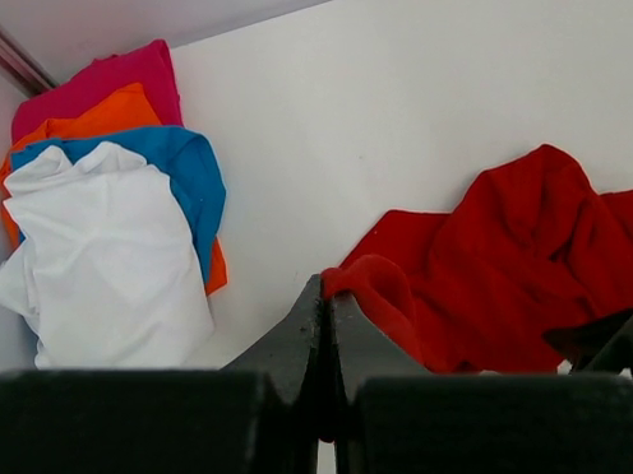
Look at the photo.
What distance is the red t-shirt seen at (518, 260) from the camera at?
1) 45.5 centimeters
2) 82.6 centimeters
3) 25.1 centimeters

1

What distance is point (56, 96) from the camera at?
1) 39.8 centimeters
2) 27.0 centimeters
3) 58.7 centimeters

3

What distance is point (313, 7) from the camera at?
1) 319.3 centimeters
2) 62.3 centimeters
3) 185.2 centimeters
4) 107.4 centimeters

2

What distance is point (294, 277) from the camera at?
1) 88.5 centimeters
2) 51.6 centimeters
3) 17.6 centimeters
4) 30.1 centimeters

2

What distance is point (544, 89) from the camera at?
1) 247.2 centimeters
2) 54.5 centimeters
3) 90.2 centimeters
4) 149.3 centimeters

2

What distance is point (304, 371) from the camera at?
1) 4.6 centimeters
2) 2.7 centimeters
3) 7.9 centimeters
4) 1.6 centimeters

3

